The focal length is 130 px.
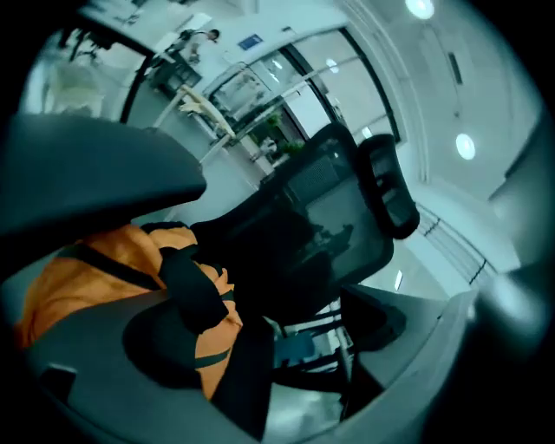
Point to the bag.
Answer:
[104,277]

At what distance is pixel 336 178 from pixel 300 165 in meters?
0.110

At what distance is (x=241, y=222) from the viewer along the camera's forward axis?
32.0 centimetres

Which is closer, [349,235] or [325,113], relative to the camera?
[349,235]

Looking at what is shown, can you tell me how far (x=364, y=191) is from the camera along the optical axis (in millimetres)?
366

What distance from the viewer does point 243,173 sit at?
2.906m

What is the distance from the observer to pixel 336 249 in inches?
14.76

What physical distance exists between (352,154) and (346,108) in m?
3.595

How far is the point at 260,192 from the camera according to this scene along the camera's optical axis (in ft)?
1.046

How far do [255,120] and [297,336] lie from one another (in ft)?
12.305

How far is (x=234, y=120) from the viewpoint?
231.3 cm

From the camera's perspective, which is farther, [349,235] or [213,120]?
[213,120]

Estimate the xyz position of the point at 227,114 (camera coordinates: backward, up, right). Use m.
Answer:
(-2.161, 2.203, -1.031)

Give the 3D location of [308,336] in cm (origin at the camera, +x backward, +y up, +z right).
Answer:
(-93.6, -104.5, 27.6)

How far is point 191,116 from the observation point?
1.878 m

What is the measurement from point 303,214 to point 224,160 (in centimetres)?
259.3

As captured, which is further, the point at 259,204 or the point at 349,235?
the point at 349,235

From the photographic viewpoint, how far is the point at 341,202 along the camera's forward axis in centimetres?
35.3
